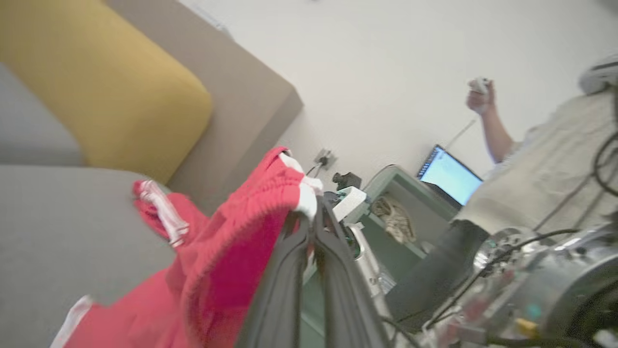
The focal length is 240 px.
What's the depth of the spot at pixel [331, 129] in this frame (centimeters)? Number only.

126.0

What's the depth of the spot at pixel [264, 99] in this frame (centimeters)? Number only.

101.1

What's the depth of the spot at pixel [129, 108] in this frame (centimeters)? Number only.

68.2

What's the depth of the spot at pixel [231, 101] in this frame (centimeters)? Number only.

101.2

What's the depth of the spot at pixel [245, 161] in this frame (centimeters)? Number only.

105.8

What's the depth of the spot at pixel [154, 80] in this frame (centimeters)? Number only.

71.1

